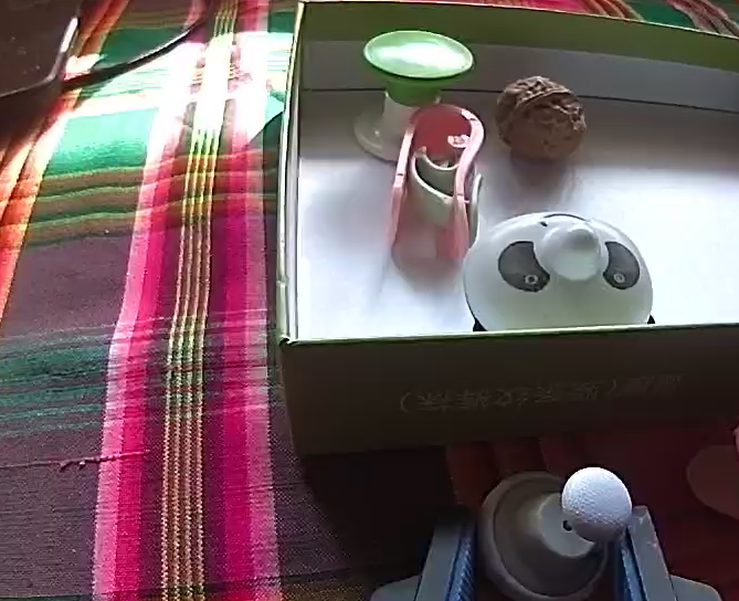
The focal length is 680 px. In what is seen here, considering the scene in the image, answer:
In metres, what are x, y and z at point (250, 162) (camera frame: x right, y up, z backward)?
(-0.038, 0.042, -0.207)

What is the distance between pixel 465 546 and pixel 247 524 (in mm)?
46

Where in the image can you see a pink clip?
(437, 179)

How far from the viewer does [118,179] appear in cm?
20.3

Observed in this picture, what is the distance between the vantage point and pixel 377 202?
192mm

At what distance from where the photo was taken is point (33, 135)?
0.222 m

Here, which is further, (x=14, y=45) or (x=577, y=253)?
(x=14, y=45)

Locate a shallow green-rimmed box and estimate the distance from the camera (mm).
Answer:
(653, 378), 128 mm

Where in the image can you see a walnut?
[539, 118]

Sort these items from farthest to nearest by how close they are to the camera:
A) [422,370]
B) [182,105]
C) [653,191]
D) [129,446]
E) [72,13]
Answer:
[72,13], [182,105], [653,191], [129,446], [422,370]

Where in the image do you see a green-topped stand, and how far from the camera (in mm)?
[418, 58], 192 mm

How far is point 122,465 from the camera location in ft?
0.449

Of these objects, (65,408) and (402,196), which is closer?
(65,408)

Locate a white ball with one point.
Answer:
(598, 505)

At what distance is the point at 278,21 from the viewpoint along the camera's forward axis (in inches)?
11.18

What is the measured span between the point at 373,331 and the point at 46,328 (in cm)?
8.6

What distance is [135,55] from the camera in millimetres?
263

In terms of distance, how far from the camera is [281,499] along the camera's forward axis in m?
0.132

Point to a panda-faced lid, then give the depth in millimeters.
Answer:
(559,273), 146 millimeters

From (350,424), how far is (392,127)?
0.350 feet

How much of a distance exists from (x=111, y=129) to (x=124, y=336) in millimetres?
97

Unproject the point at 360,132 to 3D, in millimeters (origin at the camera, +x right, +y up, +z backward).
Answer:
(-4, 54, -214)

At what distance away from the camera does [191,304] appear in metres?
0.169
